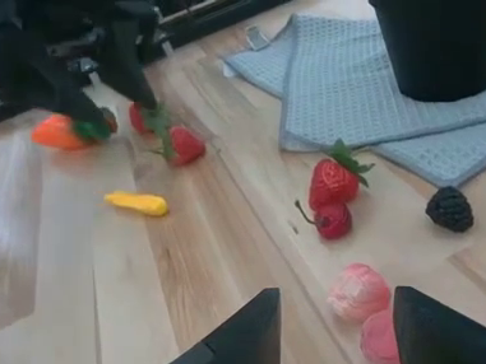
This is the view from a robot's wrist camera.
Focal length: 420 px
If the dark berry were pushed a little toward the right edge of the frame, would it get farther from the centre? yes
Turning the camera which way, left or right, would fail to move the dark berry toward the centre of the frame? left
